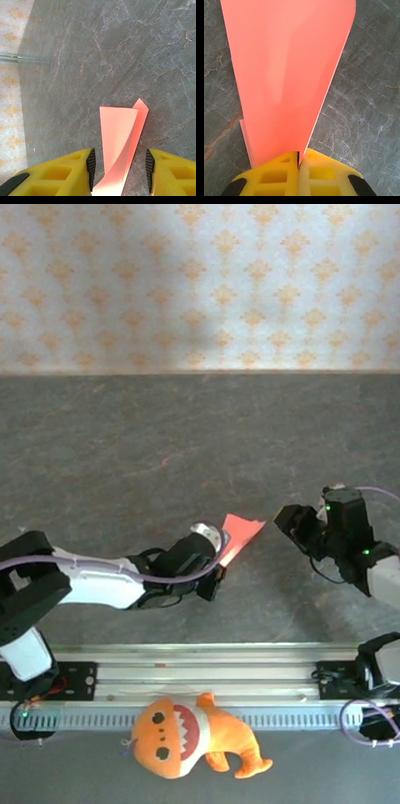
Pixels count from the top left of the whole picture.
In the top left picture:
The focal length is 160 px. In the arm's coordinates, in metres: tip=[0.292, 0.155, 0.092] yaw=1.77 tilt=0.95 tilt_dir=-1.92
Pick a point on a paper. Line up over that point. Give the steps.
Paper: pixel (121, 130)
Going straight down, the gripper lands at: (187, 135)
Error right in the image ≈ -0.087 m
Error up in the image ≈ -0.010 m, after correcting for the viewing angle (in raw pixels, the point is above the landing spot)
Image right, in the arm's axes = (cos(yaw), sin(yaw)) = (cos(1.77), sin(1.77)) = (-0.198, 0.980)
Image up, in the arm's axes = (-sin(yaw), cos(yaw)) = (-0.980, -0.198)
Move = error right × image right + error up × image up = -0.087 × (-0.198, 0.980) + (-0.010) × (-0.980, -0.198) = (0.027, -0.083) m
New position = tip + move = (0.292, 0.155) + (0.027, -0.083) = (0.319, 0.072) m
Length of the move = √(0.027² + (-0.083)²) = 0.087 m
Lined up to begin with (within 0.02 m)? 0.087 ≥ 0.02, so no
